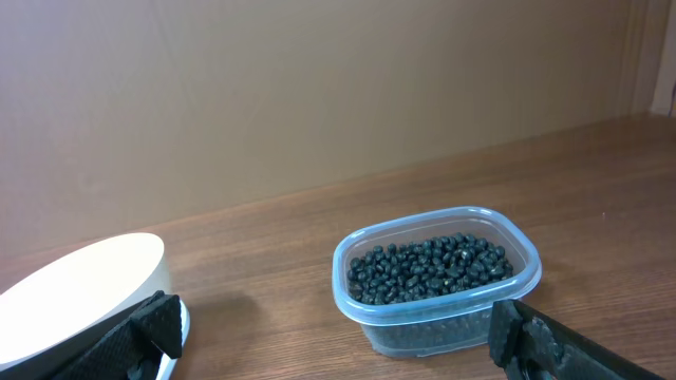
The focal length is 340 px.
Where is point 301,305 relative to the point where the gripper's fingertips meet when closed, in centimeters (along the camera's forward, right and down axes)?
(27.6, -3.5, 9.1)

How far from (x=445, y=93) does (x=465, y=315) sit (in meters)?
0.419

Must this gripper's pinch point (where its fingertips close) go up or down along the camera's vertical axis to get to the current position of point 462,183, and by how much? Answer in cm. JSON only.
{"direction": "up", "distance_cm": 4.4}

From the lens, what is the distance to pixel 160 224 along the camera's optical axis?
660 mm

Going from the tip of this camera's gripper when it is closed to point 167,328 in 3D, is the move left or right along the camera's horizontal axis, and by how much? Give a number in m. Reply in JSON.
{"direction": "left", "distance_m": 0.046}

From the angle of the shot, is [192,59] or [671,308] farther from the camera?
[192,59]

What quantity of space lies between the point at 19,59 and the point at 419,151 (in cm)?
66.3

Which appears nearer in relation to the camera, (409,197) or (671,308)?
(671,308)

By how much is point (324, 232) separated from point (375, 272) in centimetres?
18.7

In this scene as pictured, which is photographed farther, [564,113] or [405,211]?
[564,113]

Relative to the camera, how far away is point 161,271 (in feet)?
1.046

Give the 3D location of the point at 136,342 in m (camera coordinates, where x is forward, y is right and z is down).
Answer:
(0.079, -0.046, 0.036)

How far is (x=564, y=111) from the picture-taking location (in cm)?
59.0

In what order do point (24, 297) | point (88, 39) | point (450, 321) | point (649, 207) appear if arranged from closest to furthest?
point (450, 321), point (24, 297), point (649, 207), point (88, 39)

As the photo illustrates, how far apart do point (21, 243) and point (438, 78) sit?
0.858 m

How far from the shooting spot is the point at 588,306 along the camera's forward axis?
0.288 metres

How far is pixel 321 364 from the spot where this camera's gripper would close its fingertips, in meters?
0.238

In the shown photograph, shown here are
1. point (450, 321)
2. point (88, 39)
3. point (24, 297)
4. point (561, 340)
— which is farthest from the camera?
point (88, 39)

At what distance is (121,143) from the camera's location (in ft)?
1.945

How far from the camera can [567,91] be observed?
1.887 ft

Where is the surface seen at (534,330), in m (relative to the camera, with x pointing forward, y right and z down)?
(0.078, 0.046, 0.032)

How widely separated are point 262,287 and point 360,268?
153 mm

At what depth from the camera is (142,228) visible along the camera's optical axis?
0.664 meters

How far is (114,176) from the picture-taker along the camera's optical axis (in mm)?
621

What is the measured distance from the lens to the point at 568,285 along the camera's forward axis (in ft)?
1.022

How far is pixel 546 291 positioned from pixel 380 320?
0.175 m

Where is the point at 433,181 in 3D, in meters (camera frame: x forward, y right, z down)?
(0.554, 0.160, -0.013)
